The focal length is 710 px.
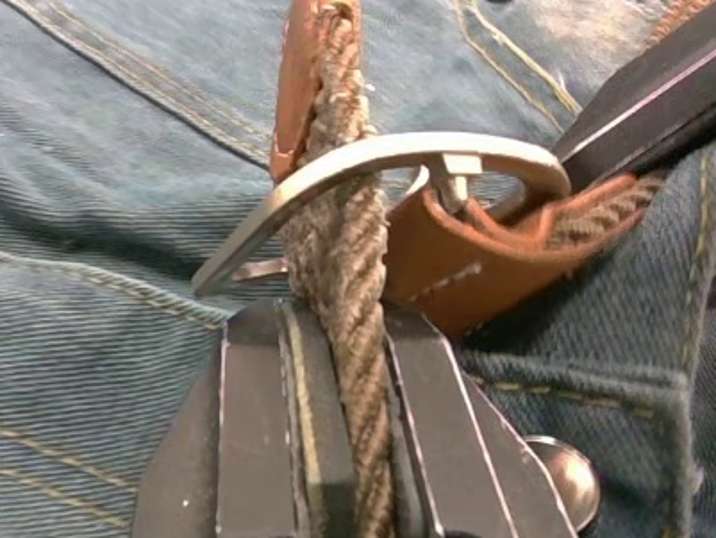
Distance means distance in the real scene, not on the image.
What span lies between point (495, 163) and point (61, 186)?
110mm

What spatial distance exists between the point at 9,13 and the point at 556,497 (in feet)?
0.649

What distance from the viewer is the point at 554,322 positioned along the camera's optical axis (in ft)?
0.347

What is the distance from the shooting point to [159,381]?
0.120 meters

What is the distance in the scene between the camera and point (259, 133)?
0.196 m

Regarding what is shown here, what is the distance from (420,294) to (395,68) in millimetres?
149

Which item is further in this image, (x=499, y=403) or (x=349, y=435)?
(x=499, y=403)

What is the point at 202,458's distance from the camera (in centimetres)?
6.2

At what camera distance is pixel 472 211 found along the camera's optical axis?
94mm

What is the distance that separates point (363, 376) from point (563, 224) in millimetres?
50

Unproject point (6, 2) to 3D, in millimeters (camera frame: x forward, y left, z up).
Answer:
(195, 102, 77)

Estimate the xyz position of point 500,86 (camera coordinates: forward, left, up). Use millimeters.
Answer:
(243, -47, 61)

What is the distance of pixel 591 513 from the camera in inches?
3.68

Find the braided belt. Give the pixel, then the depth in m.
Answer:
[347,222], 0.078 m

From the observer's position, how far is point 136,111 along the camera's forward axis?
0.610 feet

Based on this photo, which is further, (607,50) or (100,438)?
(607,50)

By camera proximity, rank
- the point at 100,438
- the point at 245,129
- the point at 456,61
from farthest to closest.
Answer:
the point at 456,61 > the point at 245,129 > the point at 100,438

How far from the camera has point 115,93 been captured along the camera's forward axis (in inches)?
7.39

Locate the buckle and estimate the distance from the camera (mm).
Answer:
[381,161], 77 mm
